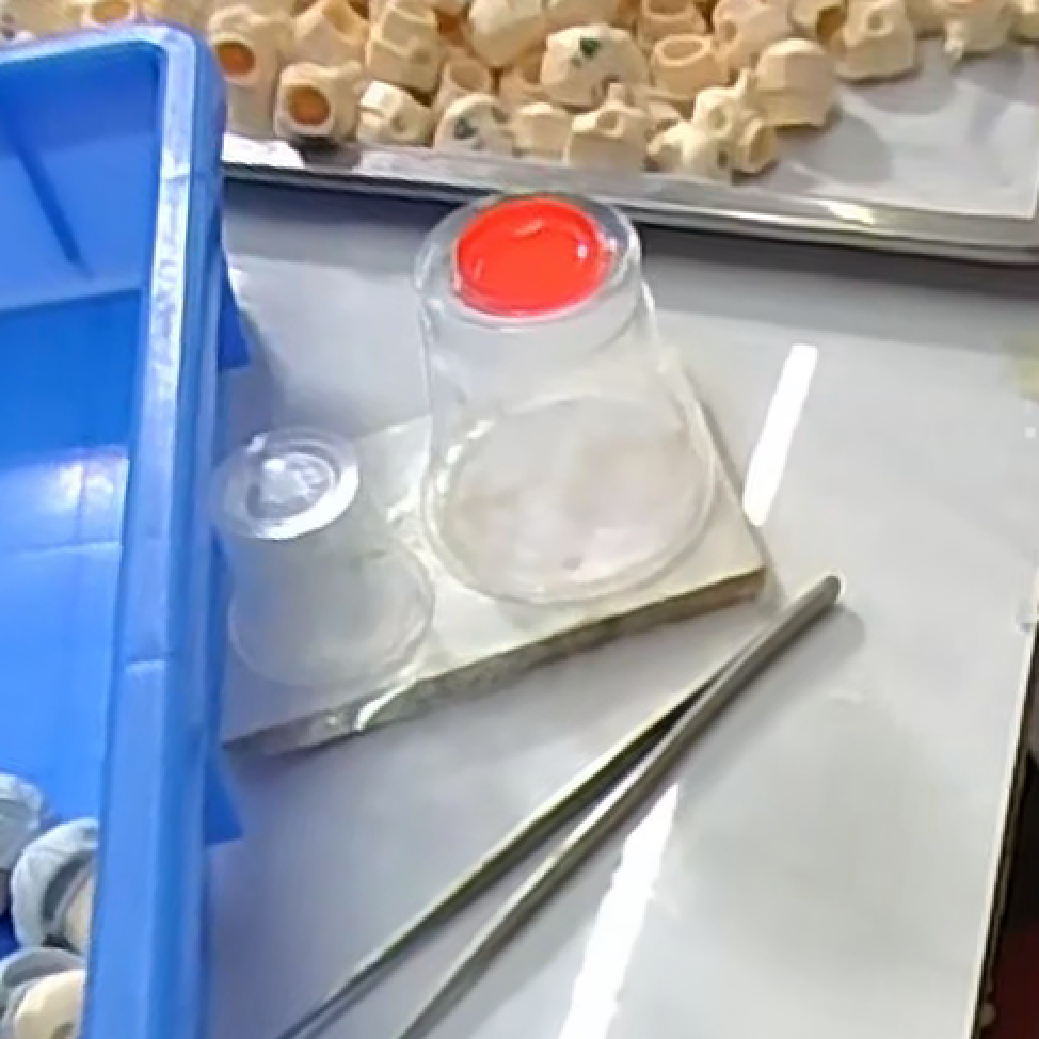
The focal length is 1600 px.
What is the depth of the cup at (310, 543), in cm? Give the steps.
Opposite edges: (320, 429), (320, 691)
Real span ≈ 4.8 cm
Span in pixels = 691 - 429 = 262 px
Distance = focal length * real span / span in pixels = 1600 * 4.8 / 262 = 29.3 cm
